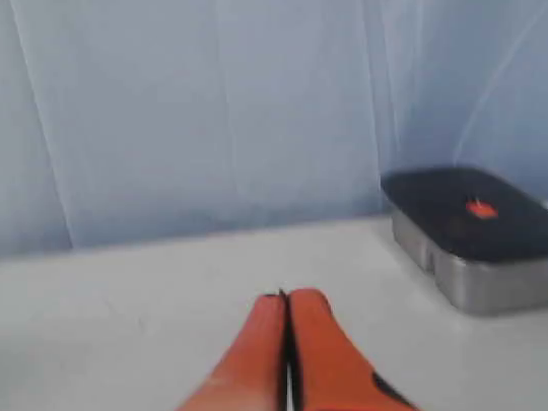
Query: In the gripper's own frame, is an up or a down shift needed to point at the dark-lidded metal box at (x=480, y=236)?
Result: down
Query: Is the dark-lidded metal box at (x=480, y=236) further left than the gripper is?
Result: no
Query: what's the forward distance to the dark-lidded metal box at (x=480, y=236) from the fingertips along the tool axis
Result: 36 cm
